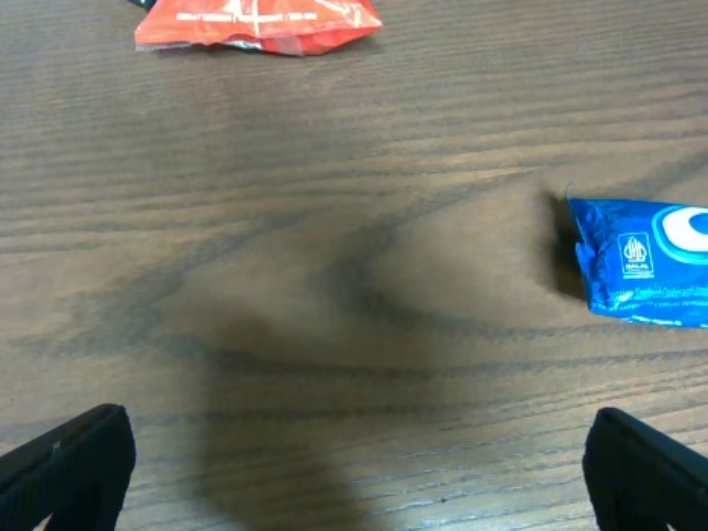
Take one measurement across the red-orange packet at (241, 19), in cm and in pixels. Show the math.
Real size ≈ 10.6 cm
Edges: (145, 19), (378, 19)
Size in the image = 378 − 145 = 233 px
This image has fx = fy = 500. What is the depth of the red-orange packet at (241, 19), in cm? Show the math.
Depth = focal length × real size / size in the image = 500 × 10.6 / 233 = 22.7 cm
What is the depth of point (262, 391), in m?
0.191
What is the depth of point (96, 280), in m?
0.206
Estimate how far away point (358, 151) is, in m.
0.227
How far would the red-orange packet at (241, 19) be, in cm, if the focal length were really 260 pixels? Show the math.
Depth = focal length × real size / size in the image = 260 × 10.6 / 233 = 11.8 cm
